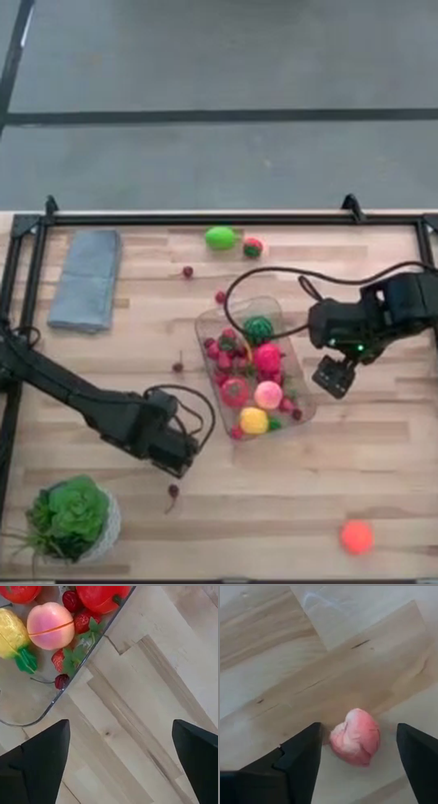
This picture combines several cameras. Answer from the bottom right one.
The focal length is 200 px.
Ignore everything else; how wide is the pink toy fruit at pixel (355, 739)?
roughly 2.6 cm
